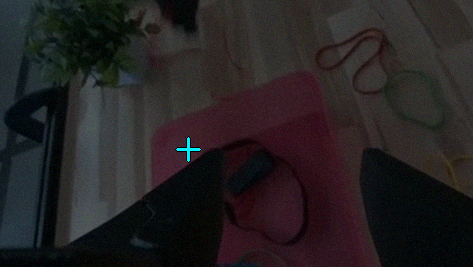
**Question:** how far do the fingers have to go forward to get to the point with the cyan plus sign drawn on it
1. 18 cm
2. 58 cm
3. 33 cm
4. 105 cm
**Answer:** 3

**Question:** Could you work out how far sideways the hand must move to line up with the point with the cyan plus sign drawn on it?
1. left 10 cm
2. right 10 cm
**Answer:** 1

